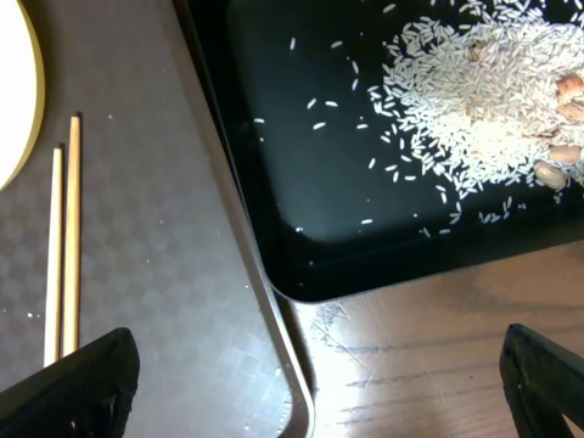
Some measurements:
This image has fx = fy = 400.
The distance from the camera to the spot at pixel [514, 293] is 24 cm.
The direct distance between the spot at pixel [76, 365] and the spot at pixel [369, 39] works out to 21 cm.
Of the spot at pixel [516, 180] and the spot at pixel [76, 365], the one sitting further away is the spot at pixel [516, 180].
